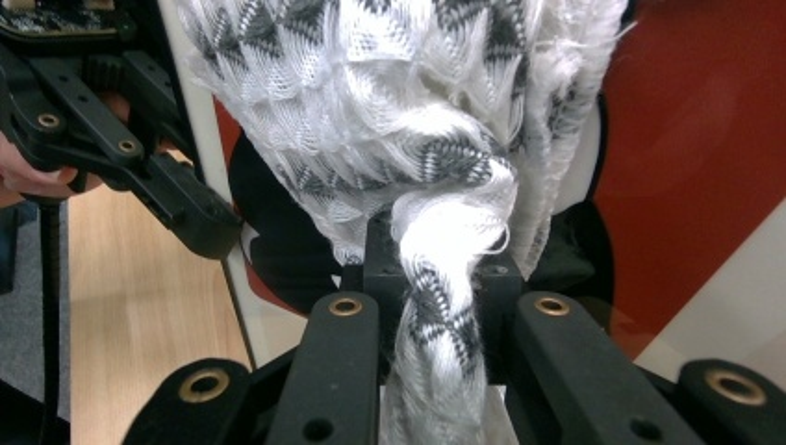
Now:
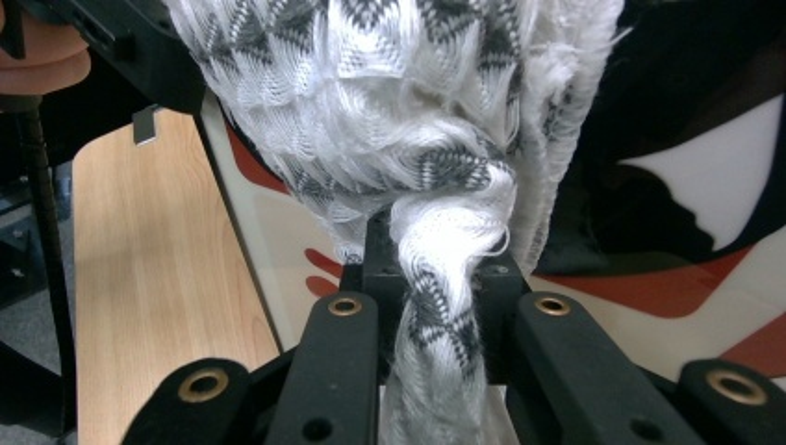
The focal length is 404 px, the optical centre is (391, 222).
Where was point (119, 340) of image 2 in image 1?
[113, 379]
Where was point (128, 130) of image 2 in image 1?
hidden
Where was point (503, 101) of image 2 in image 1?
moved
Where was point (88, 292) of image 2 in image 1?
[82, 331]
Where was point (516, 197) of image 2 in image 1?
moved
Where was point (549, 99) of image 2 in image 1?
moved
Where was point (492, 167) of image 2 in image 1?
moved
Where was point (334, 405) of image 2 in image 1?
on the gripper
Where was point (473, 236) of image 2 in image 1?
moved
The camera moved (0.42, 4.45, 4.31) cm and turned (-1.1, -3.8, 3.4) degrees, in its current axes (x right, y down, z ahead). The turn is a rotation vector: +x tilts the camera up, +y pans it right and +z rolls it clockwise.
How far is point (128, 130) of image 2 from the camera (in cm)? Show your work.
In image 1: hidden, so can't triangulate
Depth ~ 39.8 cm
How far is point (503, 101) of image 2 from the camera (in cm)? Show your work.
In image 1: it moved, so can't triangulate
Depth ~ 7.1 cm
